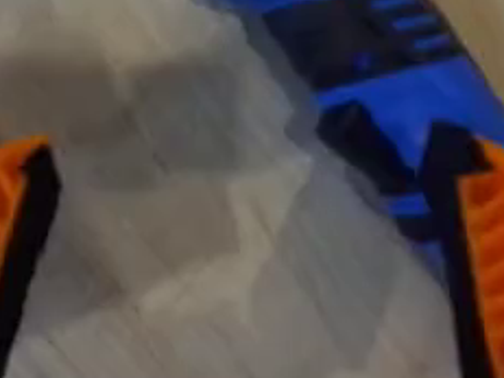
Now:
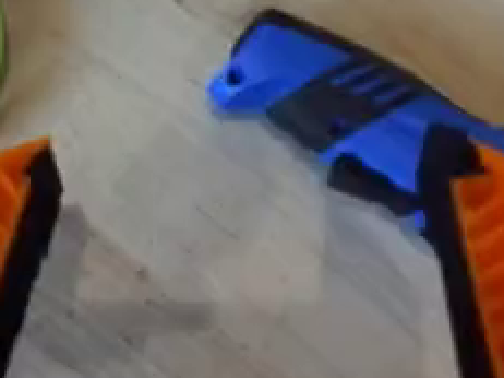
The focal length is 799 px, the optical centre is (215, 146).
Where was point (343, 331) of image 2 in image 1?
[258, 312]
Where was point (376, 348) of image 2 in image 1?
[288, 340]
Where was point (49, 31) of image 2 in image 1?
out of view
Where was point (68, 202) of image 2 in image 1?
out of view
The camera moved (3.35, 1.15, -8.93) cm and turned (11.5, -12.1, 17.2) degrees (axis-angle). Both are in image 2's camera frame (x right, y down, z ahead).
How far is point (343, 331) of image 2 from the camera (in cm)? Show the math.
Match in image 1: (258, 312)
Lens distortion: small
Without the rotation = (258, 312) rotated by (-11.5, 12.1, -17.2) degrees = (517, 448)
Disparity in x = 517 - 343 = 174 px
Pixels from centre = 517 - 215 = 302 px
Depth = (focal length × move right - pixels from centre × move ahead) / disparity = (799 × 3.35 - 302 × (-8.93)) / 174 = (2676.65 - (-2696.86)) / 174 = 5373.51 / 174 = 30.9 cm
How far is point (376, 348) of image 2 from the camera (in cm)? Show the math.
Match in image 1: (288, 340)
Lens distortion: small
Without the rotation = (288, 340) rotated by (-11.5, 12.1, -17.2) degrees = (562, 472)
Disparity in x = 562 - 376 = 186 px
Pixels from centre = 562 - 215 = 347 px
Depth = (focal length × move right - pixels from centre × move ahead) / disparity = (799 × 3.35 - 347 × (-8.93)) / 186 = (2676.65 - (-3098.71)) / 186 = 5775.36 / 186 = 31.1 cm
